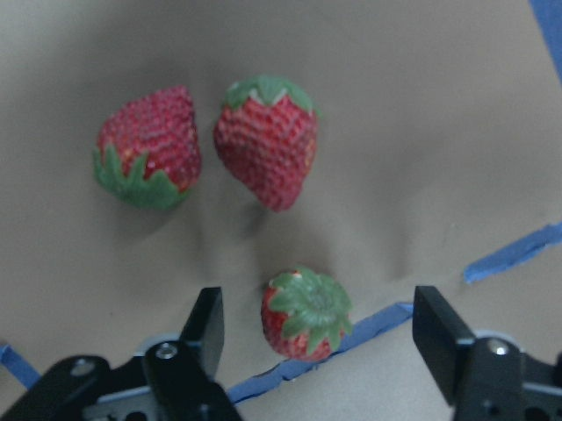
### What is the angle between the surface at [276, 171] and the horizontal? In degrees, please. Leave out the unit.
8

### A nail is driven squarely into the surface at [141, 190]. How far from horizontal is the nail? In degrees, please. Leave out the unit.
68

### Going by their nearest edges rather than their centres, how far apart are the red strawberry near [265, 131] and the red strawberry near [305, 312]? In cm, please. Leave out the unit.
2.7

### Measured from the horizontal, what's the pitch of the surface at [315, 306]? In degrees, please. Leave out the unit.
56

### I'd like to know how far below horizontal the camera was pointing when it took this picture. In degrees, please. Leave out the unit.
72

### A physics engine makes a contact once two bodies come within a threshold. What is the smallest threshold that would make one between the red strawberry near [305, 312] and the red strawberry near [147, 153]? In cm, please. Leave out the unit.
4.1

